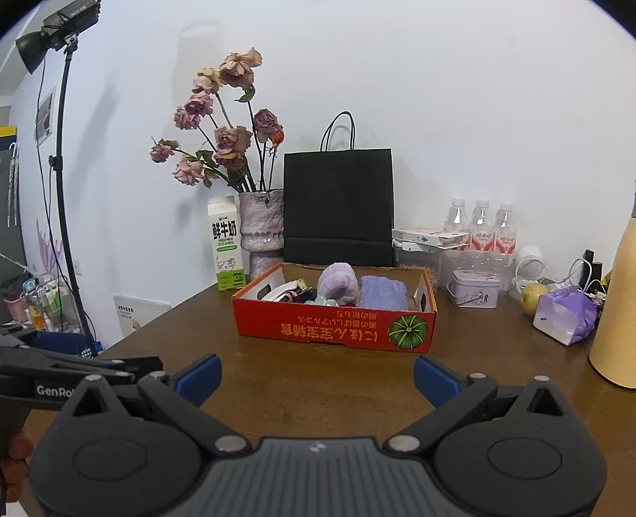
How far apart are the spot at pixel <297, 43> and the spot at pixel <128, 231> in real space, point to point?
932 mm
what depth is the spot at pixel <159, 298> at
1058 mm
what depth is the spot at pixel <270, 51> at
636 mm
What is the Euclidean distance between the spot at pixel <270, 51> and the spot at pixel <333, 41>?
186 mm
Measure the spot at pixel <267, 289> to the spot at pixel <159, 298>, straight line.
694 mm
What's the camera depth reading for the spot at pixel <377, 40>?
550 mm
